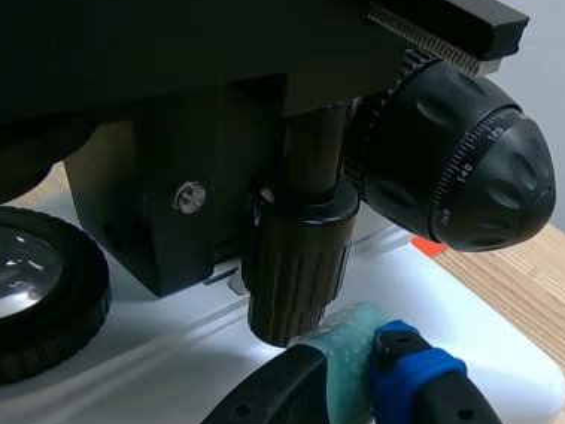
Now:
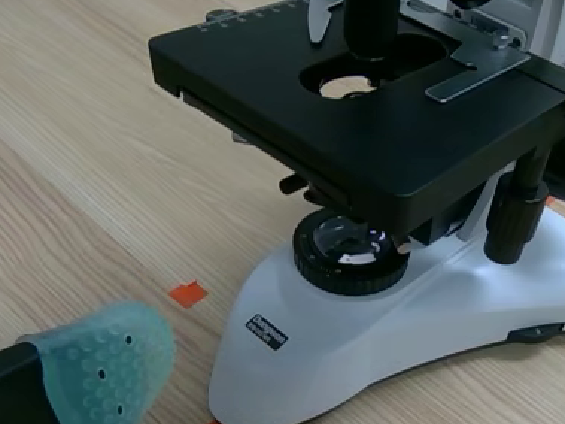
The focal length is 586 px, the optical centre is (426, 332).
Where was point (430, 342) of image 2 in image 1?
out of view
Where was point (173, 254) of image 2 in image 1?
out of view
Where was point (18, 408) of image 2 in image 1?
on the gripper
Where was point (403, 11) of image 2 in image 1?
out of view
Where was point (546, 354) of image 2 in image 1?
out of view
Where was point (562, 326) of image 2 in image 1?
out of view
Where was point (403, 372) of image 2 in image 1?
out of view
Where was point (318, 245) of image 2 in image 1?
out of view
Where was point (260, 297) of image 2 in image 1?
out of view
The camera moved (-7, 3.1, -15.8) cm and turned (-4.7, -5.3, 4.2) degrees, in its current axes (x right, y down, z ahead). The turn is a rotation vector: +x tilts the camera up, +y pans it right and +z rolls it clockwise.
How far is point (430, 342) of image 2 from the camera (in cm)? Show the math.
In image 1: out of view, so can't triangulate
Depth ~ 35.1 cm
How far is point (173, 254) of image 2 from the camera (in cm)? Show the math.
In image 1: out of view, so can't triangulate
Depth ~ 41.2 cm
